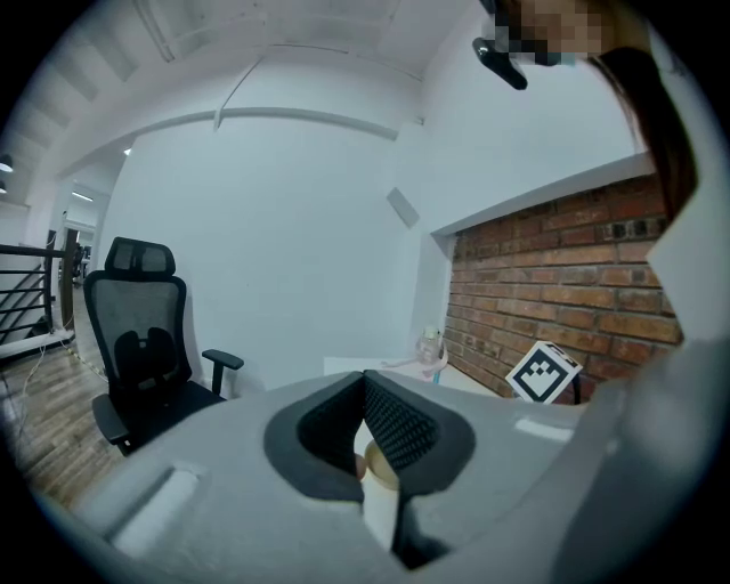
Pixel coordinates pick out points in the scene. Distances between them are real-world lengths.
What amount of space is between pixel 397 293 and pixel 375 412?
0.891 metres

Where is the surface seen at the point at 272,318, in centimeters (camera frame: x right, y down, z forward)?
(-47.7, 15.9, 82.8)

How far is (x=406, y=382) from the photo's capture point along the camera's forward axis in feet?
0.290

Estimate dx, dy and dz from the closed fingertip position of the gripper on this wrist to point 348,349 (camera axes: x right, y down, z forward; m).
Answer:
(-0.091, 0.279, 0.791)

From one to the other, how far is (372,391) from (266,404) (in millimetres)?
58

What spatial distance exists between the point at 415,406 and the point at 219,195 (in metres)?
1.225

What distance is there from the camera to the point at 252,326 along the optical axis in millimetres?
808

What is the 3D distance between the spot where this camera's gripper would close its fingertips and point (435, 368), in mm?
740

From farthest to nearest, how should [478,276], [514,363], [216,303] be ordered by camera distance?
[216,303], [478,276], [514,363]

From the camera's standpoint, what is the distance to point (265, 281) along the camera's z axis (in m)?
0.820

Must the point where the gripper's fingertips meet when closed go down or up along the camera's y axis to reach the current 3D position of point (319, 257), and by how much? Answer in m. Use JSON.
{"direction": "up", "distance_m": 0.216}

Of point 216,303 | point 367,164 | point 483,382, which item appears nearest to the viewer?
point 483,382

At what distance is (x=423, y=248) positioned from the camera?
860 mm

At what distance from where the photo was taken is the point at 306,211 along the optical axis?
856 millimetres

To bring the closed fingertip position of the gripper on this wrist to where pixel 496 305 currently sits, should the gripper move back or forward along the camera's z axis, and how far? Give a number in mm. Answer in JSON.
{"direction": "forward", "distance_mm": 474}

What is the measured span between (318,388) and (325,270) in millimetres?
832

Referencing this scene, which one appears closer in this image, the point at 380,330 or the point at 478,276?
the point at 478,276

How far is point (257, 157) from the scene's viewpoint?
0.773 m

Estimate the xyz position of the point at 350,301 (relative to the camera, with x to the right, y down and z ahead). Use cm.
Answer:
(-6.9, 7.0, 90.4)

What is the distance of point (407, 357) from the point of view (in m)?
0.846

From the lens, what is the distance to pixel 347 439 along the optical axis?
0.082m

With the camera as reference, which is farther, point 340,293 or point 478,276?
point 340,293

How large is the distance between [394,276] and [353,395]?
2.922ft

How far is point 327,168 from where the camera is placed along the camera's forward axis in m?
0.870

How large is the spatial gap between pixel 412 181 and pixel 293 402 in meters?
1.045

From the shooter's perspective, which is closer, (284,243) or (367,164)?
(284,243)

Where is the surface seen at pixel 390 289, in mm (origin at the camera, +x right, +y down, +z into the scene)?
(149, 4, 949)
